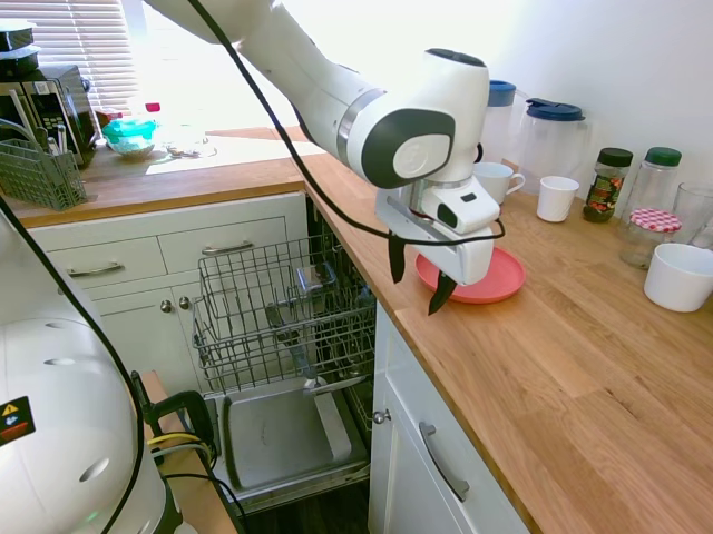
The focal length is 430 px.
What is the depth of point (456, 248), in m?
0.54
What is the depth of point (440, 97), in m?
0.43
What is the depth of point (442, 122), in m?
0.43
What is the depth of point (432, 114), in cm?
42.8
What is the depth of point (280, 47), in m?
0.42
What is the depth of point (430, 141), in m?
0.43
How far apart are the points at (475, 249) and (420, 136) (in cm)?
16.3
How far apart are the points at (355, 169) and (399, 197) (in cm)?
15.3
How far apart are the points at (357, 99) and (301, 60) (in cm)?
6.8
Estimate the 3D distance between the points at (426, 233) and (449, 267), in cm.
5.7
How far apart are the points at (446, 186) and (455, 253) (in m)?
0.09
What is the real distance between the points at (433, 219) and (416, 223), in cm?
4.1
